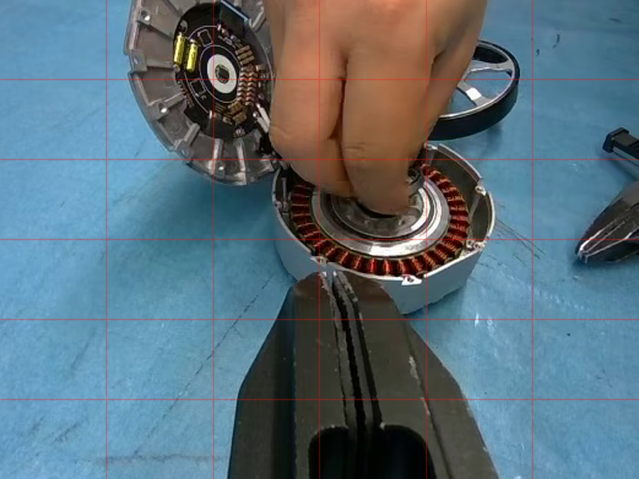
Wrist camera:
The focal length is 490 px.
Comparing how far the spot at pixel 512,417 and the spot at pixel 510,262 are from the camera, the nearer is the spot at pixel 512,417.
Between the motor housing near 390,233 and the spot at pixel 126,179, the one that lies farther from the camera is the spot at pixel 126,179.
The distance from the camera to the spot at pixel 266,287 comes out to 0.227 meters.
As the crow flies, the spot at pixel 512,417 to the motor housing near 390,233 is 0.089 meters.
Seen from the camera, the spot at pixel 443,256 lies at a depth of 0.206 meters.
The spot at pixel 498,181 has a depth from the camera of 0.288 meters.
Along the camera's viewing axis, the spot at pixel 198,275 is 0.227 meters out.
